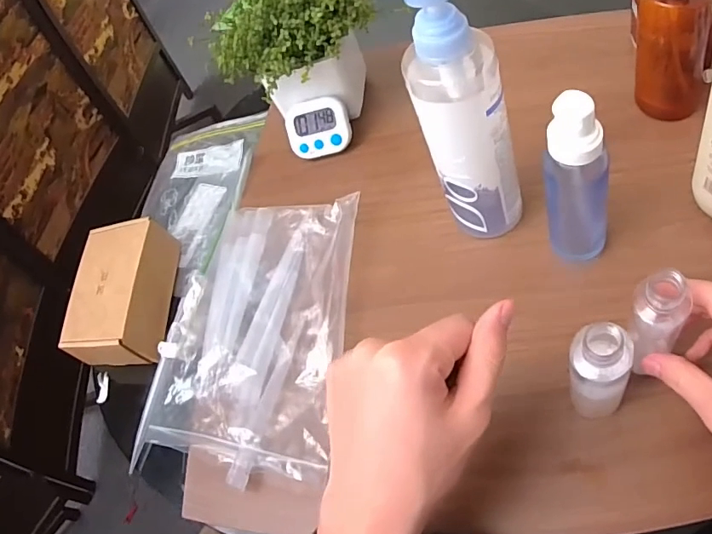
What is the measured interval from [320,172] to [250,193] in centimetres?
8.5

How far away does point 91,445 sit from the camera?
1.276 metres

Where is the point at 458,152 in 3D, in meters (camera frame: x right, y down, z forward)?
(0.072, -0.080, 0.356)

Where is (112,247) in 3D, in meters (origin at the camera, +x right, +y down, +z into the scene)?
(-0.292, -0.011, 0.576)

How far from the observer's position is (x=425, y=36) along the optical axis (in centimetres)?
29.6

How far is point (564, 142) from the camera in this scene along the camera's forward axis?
11.77 inches

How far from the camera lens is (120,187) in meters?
1.483

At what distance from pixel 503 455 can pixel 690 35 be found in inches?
15.48

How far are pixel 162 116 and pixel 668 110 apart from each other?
5.377 feet

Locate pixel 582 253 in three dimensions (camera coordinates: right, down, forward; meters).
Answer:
(0.181, -0.007, 0.392)

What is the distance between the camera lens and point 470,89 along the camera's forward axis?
0.331 metres

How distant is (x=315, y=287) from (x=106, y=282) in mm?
264

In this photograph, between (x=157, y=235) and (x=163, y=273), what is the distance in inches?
1.69

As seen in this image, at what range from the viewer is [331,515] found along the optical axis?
0.916 feet

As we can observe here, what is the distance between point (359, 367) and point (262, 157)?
397mm

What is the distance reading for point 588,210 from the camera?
1.186ft

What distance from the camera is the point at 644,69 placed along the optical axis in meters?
0.412

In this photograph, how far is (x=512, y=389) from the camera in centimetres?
38.4
